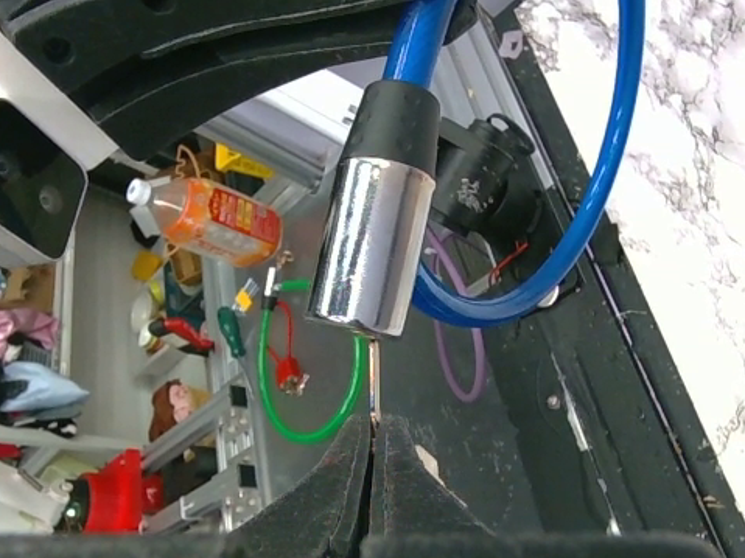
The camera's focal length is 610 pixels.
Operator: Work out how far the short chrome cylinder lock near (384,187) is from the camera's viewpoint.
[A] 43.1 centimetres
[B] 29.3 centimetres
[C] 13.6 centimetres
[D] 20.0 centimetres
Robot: C
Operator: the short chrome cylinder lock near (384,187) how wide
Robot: 2.2 centimetres
